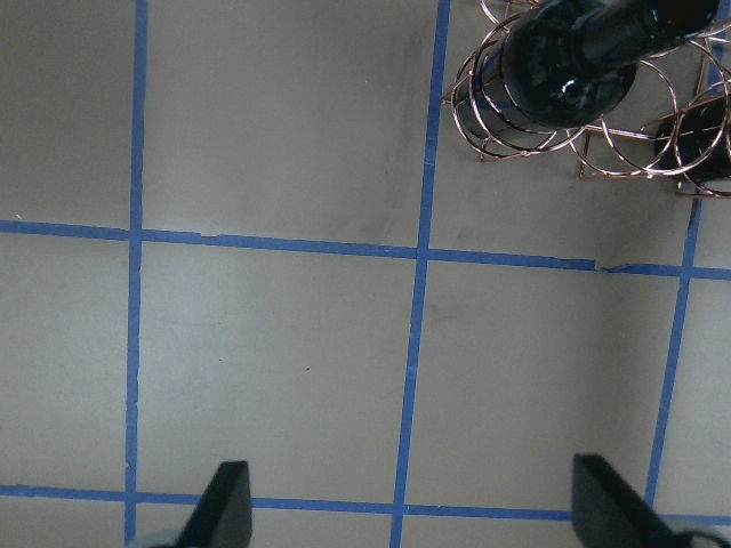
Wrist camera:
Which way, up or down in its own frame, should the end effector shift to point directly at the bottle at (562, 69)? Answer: Up
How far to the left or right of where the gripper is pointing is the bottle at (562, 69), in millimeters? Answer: Right: 83 mm
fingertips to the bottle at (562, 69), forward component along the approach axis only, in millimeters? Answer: 113 mm
